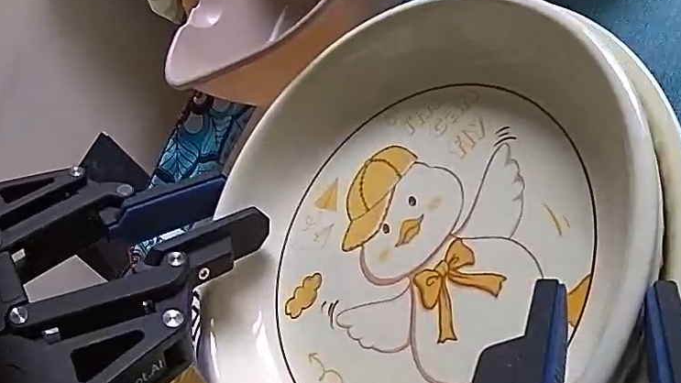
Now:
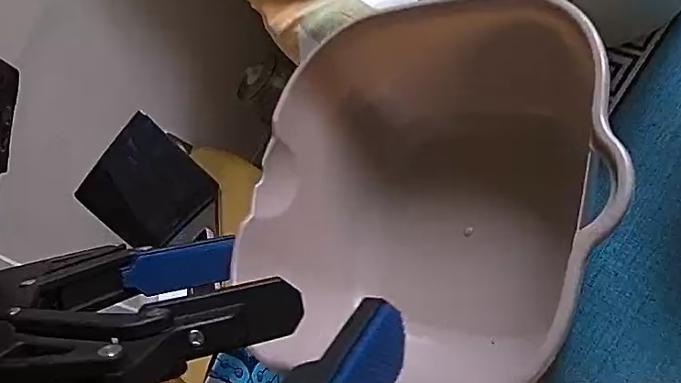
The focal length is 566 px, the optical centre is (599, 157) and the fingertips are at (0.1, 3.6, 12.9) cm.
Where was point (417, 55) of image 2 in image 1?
out of view
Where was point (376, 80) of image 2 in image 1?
out of view
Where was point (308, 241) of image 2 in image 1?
[229, 44]
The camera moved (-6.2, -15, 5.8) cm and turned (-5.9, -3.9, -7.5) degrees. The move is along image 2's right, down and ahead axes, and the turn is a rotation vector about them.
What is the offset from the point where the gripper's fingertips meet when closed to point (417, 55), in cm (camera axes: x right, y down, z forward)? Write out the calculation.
Match in image 1: out of view, so can't triangulate
Estimated depth ≈ 22.0 cm
Right of the camera ≈ -7.5 cm
Down from the camera ≈ -4.2 cm
From the fingertips = (right, down, depth) - fingertips = (-7.5, -4.2, 22.0) - (0.1, 3.6, 12.9) = (-7.6, -7.8, 9.1) cm
Would closing now pinch that exact spot? no
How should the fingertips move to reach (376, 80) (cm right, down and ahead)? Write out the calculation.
Match in image 1: out of view, so can't triangulate
Estimated depth ≈ 22.9 cm
Right of the camera ≈ -9.7 cm
Down from the camera ≈ -3.4 cm
From the fingertips = (right, down, depth) - fingertips = (-9.7, -3.4, 22.9) - (0.1, 3.6, 12.9) = (-9.8, -7.0, 10.0) cm
Would closing now pinch that exact spot? no
